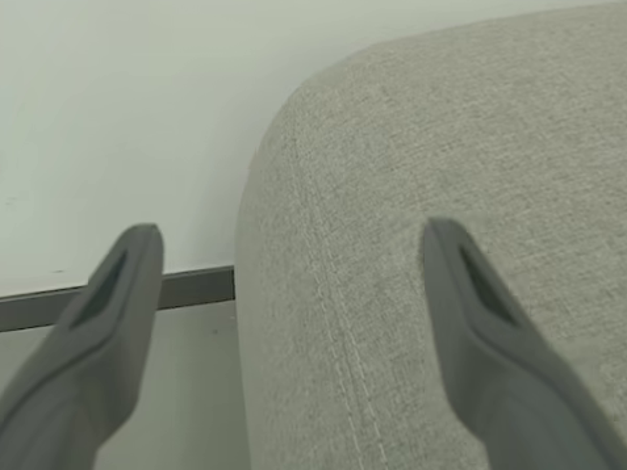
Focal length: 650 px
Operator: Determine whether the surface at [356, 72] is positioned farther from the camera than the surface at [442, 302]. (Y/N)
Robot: Y
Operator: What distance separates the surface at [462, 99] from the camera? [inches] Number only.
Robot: 10.2
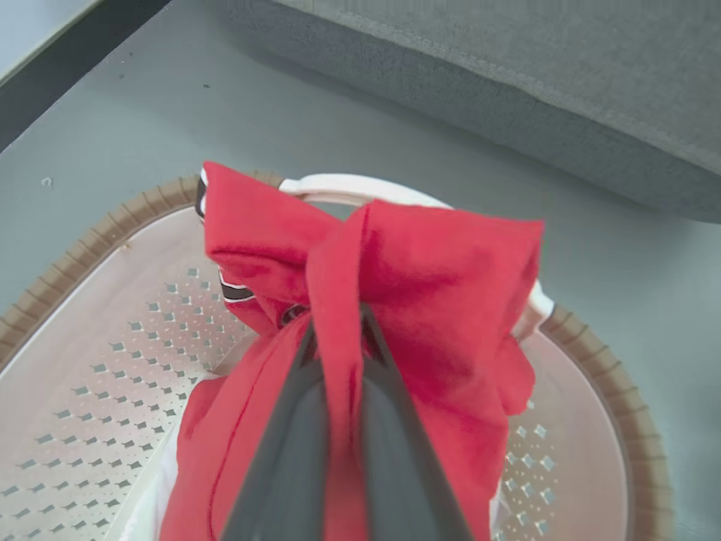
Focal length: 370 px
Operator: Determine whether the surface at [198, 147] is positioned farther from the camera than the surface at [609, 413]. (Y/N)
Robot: Y
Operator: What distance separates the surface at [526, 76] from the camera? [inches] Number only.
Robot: 8.4
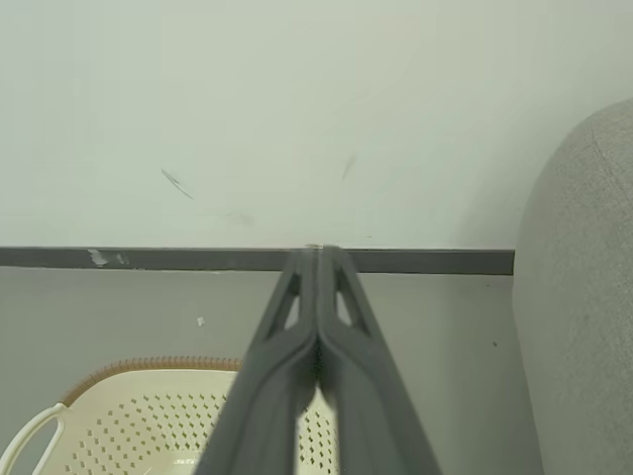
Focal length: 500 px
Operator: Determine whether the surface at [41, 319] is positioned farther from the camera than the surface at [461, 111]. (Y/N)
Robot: Y
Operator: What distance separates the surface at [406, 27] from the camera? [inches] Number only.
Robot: 20.3
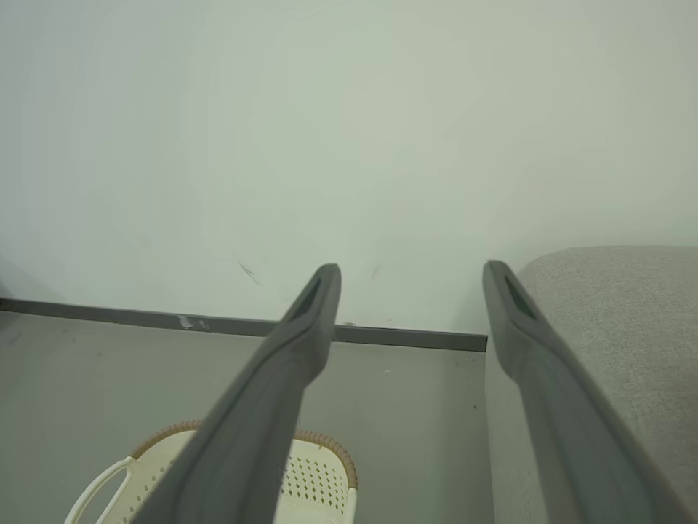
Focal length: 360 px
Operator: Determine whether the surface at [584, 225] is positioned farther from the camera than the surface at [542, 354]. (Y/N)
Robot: Y
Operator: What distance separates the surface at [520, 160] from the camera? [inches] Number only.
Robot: 18.0
